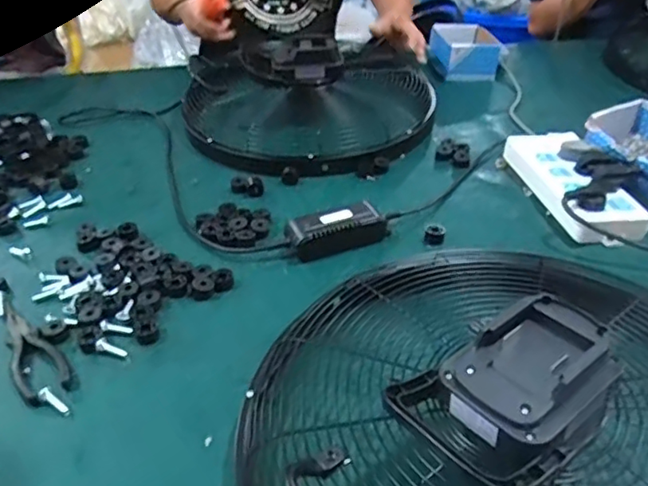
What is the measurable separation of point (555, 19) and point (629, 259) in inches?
46.37

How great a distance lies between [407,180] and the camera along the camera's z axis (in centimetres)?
90.0

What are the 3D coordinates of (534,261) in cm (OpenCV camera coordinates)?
(22.5, 2.0, 61.9)

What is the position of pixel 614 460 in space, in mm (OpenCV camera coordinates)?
(237, 178, 473)

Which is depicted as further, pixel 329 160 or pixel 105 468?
pixel 329 160

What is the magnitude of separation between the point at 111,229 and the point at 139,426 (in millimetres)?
326

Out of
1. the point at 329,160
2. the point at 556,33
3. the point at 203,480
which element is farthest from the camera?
the point at 556,33

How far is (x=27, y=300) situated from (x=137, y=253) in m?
0.132

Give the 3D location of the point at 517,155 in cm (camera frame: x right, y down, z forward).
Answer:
(28.5, -12.8, 85.1)

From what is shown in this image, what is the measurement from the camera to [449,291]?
55.6 cm

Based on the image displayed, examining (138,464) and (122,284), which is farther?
(122,284)

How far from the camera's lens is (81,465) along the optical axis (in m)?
0.487

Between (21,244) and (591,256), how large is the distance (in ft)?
2.357

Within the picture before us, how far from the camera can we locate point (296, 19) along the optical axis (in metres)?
1.466

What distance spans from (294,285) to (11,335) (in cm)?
30.8

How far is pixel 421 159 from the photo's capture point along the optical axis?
36.90 inches

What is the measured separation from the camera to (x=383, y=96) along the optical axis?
1.052m

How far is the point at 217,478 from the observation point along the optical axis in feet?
1.566

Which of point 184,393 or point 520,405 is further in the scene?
point 184,393

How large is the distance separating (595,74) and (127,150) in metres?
1.103

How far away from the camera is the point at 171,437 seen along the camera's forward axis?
510mm

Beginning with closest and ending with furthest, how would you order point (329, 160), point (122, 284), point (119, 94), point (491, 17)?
point (122, 284), point (329, 160), point (119, 94), point (491, 17)

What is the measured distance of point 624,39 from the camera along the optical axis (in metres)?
1.464
